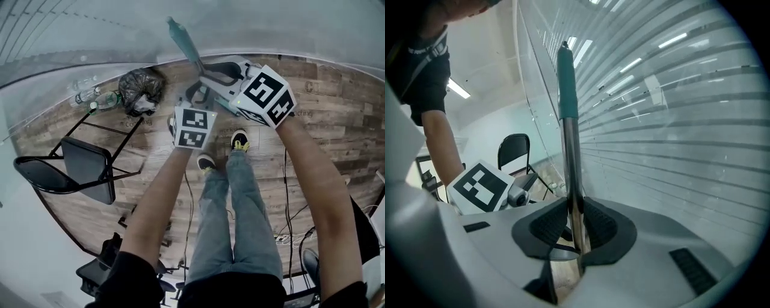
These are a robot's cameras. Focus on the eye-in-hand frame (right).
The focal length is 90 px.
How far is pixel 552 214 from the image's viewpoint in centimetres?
7.3

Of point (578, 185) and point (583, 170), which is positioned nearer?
point (578, 185)

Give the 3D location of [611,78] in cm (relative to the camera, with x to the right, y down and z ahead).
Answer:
(6.0, -13.2, 12.8)

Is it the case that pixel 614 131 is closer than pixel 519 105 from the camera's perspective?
Yes

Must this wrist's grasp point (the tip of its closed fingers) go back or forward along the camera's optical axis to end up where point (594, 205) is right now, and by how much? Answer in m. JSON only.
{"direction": "back", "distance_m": 0.028}

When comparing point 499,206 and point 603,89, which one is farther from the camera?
point 603,89

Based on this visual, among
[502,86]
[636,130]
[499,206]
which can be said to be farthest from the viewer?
[502,86]

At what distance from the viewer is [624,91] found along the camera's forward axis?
12.1 centimetres

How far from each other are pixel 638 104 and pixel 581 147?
0.26 m

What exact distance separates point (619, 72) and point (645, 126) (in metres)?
0.10

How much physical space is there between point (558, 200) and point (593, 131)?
0.673 feet

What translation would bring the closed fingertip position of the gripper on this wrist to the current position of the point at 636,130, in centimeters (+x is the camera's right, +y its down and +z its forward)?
(10.6, -9.0, 2.7)

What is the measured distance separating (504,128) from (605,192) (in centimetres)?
394.5

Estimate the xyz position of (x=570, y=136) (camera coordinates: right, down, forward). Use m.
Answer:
(-0.007, -0.016, 0.094)

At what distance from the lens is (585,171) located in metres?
0.43

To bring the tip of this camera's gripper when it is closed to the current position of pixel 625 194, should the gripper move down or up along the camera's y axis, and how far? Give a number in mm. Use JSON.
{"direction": "down", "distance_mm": 63}

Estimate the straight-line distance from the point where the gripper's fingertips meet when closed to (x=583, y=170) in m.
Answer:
0.34

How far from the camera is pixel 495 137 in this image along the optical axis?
2708 millimetres

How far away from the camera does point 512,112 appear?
2.90m

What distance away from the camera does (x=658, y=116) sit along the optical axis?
9.4 cm

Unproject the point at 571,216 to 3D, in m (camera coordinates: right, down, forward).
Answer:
(-0.008, 0.079, 0.098)

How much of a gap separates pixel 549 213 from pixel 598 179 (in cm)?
29.4

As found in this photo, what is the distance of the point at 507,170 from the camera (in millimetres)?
2914

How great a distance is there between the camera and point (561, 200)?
0.10 m

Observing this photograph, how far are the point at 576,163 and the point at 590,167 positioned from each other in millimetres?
282

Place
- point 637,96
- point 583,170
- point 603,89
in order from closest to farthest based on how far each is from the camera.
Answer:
1. point 637,96
2. point 603,89
3. point 583,170

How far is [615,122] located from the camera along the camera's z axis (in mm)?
168
